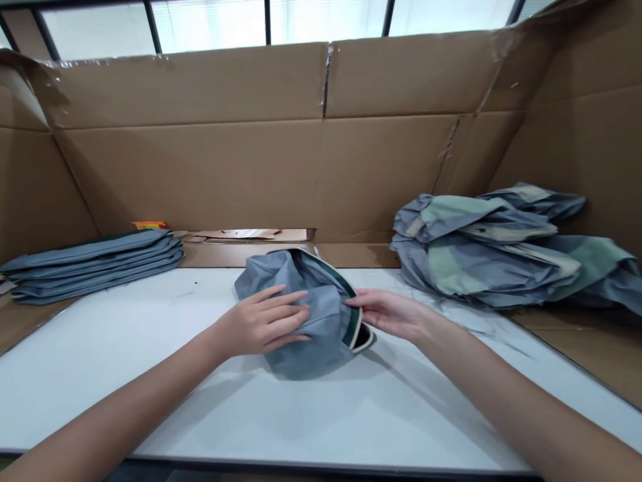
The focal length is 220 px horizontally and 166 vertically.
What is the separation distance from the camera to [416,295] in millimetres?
507

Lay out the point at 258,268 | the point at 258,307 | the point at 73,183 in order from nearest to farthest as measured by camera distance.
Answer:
1. the point at 258,307
2. the point at 258,268
3. the point at 73,183

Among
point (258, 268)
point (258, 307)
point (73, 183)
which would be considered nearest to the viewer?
point (258, 307)

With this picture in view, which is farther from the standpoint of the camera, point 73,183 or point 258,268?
point 73,183

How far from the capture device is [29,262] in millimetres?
315

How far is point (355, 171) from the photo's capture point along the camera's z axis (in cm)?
62.9

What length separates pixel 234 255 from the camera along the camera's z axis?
62.7 cm

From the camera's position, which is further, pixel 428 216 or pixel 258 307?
pixel 428 216

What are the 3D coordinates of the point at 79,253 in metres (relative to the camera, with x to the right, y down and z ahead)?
(-0.511, 0.036, 0.368)

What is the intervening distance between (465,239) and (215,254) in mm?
620

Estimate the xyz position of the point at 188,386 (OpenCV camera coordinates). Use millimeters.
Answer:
(-137, 202, 207)

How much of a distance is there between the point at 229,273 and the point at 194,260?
136 mm

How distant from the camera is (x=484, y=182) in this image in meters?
0.724

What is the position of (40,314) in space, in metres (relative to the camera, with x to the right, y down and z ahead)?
(-0.515, 0.184, 0.303)

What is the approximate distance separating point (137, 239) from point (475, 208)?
714 mm

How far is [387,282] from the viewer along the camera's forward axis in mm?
546

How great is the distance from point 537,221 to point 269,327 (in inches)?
20.22

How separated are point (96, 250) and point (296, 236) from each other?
54.4cm

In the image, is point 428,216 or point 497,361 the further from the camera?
point 428,216

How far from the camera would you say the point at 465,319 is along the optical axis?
450mm

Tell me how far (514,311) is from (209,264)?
24.69 inches

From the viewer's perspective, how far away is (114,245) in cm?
41.0

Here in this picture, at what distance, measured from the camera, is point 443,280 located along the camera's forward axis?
0.495 metres
